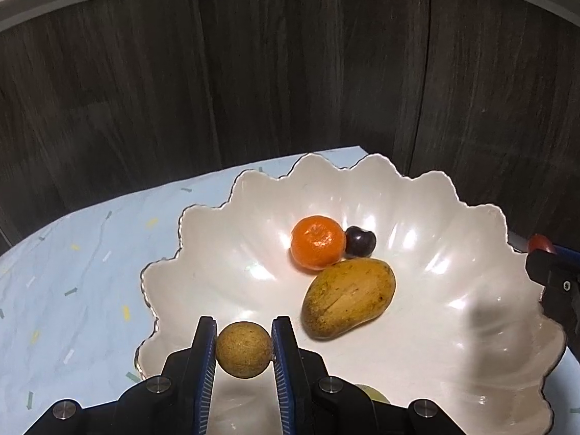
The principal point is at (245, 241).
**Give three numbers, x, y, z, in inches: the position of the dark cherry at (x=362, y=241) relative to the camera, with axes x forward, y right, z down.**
(9.7, 3.9, -0.2)

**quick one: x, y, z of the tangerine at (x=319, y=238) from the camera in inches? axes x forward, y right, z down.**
(9.3, 2.3, -0.2)

